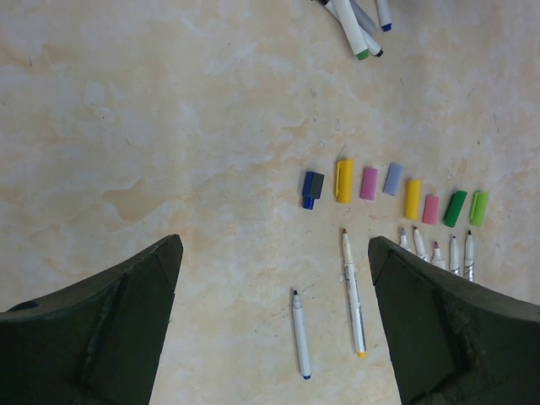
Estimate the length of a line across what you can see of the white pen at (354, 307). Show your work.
Real size: about 13.2 cm
Edges: (345, 229), (361, 357)
Apparent size = sqrt((361 - 345)^2 + (357 - 229)^2) = 129 px
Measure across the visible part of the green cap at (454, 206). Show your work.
Real size: about 4.0 cm
Edges: (447, 225), (460, 191)
Apparent size = sqrt((460 - 447)^2 + (225 - 191)^2) = 36 px
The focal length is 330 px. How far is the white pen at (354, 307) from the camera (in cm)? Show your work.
Distance = focal length * real size / apparent size = 330 * 13.2 / 129 = 33.8 cm
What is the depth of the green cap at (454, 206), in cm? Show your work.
Distance = focal length * real size / apparent size = 330 * 4.0 / 36 = 36.7 cm
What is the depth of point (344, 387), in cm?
33.2
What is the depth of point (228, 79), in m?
0.265
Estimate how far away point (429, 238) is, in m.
0.362
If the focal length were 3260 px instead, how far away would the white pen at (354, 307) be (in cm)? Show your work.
Distance = focal length * real size / apparent size = 3260 * 13.2 / 129 = 333.6 cm
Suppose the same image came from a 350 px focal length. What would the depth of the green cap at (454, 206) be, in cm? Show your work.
Distance = focal length * real size / apparent size = 350 * 4.0 / 36 = 38.9 cm
